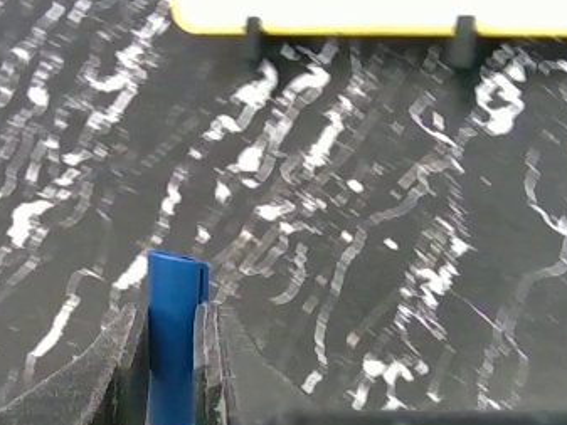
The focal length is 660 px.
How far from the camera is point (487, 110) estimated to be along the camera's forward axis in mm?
413

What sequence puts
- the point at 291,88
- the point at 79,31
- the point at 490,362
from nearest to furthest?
the point at 490,362
the point at 291,88
the point at 79,31

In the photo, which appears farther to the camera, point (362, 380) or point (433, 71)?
point (433, 71)

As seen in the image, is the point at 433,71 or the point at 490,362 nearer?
the point at 490,362

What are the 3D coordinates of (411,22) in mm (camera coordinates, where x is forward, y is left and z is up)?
(429, -78, 118)

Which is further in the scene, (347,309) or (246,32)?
(246,32)

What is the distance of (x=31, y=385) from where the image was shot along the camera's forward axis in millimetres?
412

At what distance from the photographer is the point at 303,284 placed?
38.8cm

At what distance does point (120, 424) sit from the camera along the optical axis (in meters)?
0.076

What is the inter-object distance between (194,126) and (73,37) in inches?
8.08

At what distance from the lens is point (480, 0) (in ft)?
1.349

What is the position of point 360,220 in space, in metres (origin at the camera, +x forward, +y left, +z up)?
(0.400, -0.045, -0.005)

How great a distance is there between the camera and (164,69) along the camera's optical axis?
0.539 metres

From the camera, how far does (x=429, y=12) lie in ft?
1.389

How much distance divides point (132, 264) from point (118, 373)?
352 millimetres

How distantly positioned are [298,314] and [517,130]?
165mm

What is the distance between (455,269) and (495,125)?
0.097 metres

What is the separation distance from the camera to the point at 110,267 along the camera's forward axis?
1.458ft

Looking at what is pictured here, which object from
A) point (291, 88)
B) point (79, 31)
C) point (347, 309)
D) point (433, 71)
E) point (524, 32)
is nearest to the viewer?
point (347, 309)

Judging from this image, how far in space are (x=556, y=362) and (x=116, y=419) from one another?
289mm

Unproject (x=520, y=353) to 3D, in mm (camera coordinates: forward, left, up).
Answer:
(330, -113, -68)

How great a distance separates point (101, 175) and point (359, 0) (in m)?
0.223

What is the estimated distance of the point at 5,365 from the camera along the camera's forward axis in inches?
16.85
